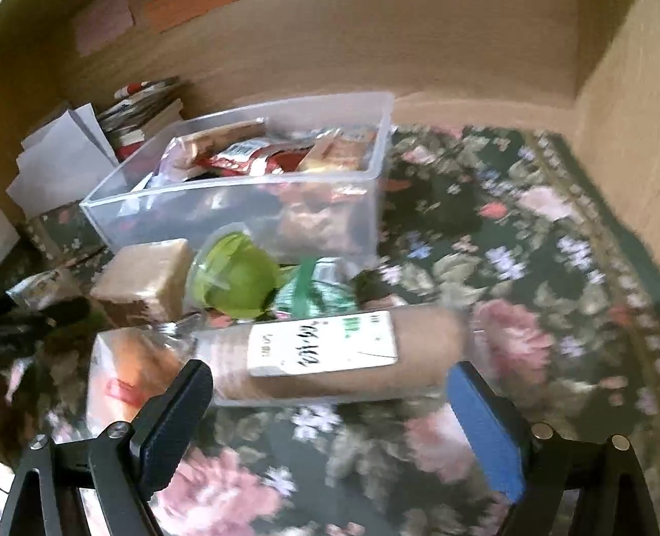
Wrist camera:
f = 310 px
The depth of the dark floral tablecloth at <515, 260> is 0.18 m.
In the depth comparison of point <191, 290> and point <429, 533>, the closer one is point <429, 533>.
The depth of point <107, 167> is 0.33 m.
